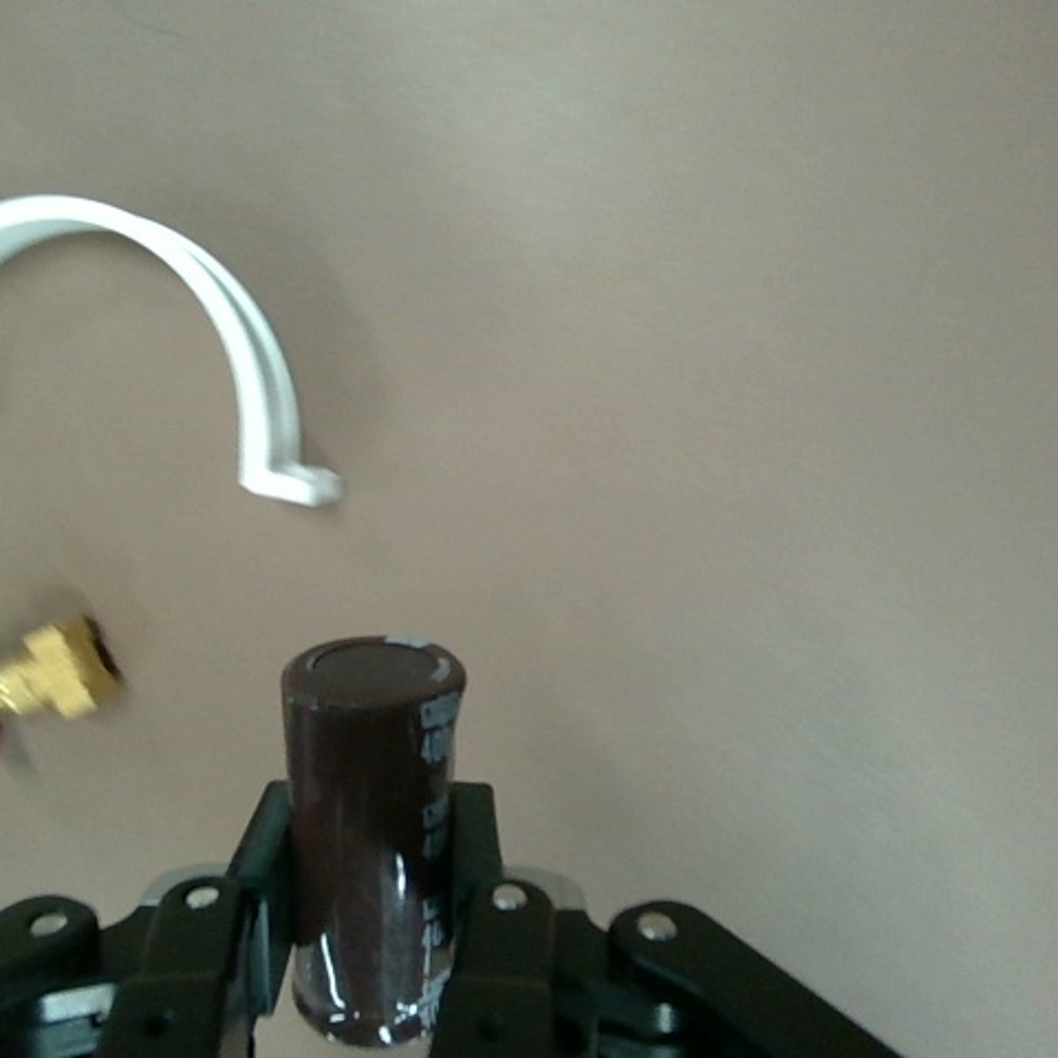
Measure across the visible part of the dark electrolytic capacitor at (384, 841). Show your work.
True size ≈ 2.4 cm
Edge pixels: (294, 841), (448, 841)
Size in pixels = 448 - 294 = 154 px
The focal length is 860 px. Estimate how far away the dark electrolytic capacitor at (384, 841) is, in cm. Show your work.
Distance = focal length * true size / size in pixels = 860 * 2.4 / 154 = 13.4 cm
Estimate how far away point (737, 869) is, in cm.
31.7
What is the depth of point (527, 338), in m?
0.294
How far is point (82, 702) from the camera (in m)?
0.331
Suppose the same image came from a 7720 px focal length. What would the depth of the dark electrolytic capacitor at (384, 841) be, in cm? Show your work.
Distance = focal length * true size / size in pixels = 7720 * 2.4 / 154 = 120.3 cm
